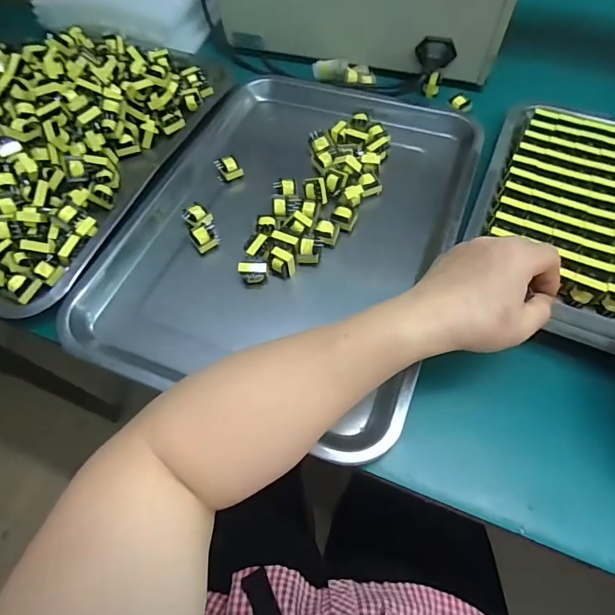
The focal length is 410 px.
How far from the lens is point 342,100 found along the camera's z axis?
49.1 cm

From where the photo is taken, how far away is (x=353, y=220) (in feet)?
1.271

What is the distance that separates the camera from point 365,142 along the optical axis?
1.395 feet

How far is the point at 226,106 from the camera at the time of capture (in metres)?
0.479

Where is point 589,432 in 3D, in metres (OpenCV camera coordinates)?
(0.214, 0.095, 0.308)

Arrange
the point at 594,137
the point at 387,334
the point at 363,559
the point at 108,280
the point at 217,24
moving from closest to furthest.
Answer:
1. the point at 387,334
2. the point at 108,280
3. the point at 594,137
4. the point at 217,24
5. the point at 363,559

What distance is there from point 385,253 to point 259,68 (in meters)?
0.339

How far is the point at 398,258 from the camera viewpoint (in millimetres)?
371

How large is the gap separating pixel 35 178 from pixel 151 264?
0.135 metres

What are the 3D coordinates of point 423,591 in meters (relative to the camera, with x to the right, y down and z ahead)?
(0.115, 0.282, 0.402)

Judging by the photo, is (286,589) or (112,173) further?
(112,173)

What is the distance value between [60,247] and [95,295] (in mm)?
60

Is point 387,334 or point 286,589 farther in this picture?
point 286,589

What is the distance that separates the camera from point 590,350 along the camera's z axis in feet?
1.050

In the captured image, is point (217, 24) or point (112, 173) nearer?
point (112, 173)

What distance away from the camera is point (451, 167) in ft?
1.372

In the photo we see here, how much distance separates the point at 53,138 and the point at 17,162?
0.043 m

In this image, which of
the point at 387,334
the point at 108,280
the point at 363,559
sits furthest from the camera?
the point at 363,559

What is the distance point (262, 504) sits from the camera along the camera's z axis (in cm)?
41.1

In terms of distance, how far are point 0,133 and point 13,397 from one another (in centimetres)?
110.1

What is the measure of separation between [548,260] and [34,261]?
1.340 feet

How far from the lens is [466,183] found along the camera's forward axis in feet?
1.301

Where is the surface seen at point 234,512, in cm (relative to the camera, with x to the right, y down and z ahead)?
(-7.3, 20.4, 40.3)
